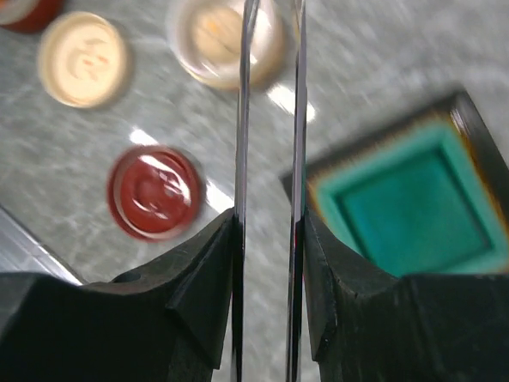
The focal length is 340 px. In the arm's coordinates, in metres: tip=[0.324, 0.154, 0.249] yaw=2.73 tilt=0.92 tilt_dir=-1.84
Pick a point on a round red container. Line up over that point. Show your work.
Round red container: at (33, 4)
Where the gripper would land: (316, 197)
Error right in the image ~ -0.337 m
Error up in the image ~ 0.230 m
Image right, in the arm's axes = (cos(yaw), sin(yaw)) = (cos(2.73), sin(2.73)) = (-0.916, 0.400)
Image up, in the arm's axes = (-sin(yaw), cos(yaw)) = (-0.400, -0.916)
Move = error right * image right + error up * image up = -0.337 * (-0.916, 0.400) + 0.230 * (-0.400, -0.916) = (0.217, -0.345) m
New position = tip + move = (0.324, 0.154) + (0.217, -0.345) = (0.541, -0.191) m
Distance to move = sqrt(0.217**2 + (-0.345)**2) = 0.408 m
Lined up before moving (within 0.02 m)? 0.408 >= 0.02, so no
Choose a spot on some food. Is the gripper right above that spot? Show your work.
Food: at (218, 25)
Where the gripper would land: (316, 197)
Error right in the image ~ -0.098 m
Error up in the image ~ 0.179 m
Image right, in the arm's axes = (cos(yaw), sin(yaw)) = (cos(2.73), sin(2.73)) = (-0.916, 0.400)
Image up, in the arm's axes = (-sin(yaw), cos(yaw)) = (-0.400, -0.916)
Move = error right * image right + error up * image up = -0.098 * (-0.916, 0.400) + 0.179 * (-0.400, -0.916) = (0.018, -0.203) m
New position = tip + move = (0.324, 0.154) + (0.018, -0.203) = (0.342, -0.049) m
Distance to move = sqrt(0.018**2 + (-0.203)**2) = 0.204 m
Lined up (within 0.02 m)? 0.204 >= 0.02, so no
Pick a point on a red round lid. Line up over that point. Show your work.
Red round lid: at (153, 188)
Where the gripper would land: (316, 197)
Error right in the image ~ -0.198 m
Error up in the image ~ 0.009 m
Image right, in the arm's axes = (cos(yaw), sin(yaw)) = (cos(2.73), sin(2.73)) = (-0.916, 0.400)
Image up, in the arm's axes = (-sin(yaw), cos(yaw)) = (-0.400, -0.916)
Move = error right * image right + error up * image up = -0.198 * (-0.916, 0.400) + 0.009 * (-0.400, -0.916) = (0.178, -0.087) m
New position = tip + move = (0.324, 0.154) + (0.178, -0.087) = (0.502, 0.067) m
Distance to move = sqrt(0.178**2 + (-0.087)**2) = 0.198 m
Lined up before moving (within 0.02 m)? 0.198 >= 0.02, so no
